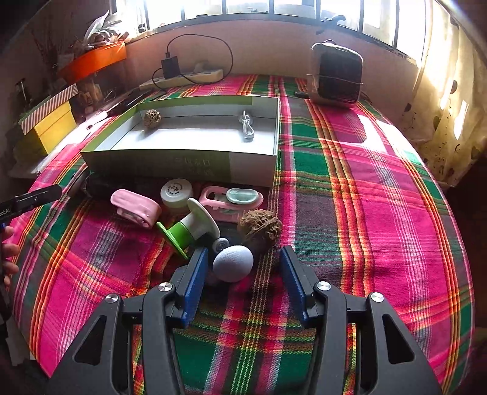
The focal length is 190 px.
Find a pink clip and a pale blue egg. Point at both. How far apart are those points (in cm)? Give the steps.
Pink clip: pixel (135, 207), depth ~ 13.1 cm
Pale blue egg: pixel (233, 263), depth ~ 10.4 cm
Offset in the image plane ~ 8.5 cm
Depth offset = 13.1 - 10.4 = 2.7 cm
Total distance = sqrt(offset in the image plane**2 + depth offset**2) = sqrt(8.5**2 + 2.7**2) = 8.9 cm
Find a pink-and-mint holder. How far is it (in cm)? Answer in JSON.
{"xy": [231, 197], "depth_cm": 13.4}
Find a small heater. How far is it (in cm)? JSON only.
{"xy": [335, 74], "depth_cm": 25.4}
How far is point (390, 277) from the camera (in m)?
0.106
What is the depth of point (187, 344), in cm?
8.8
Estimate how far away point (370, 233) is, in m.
0.134
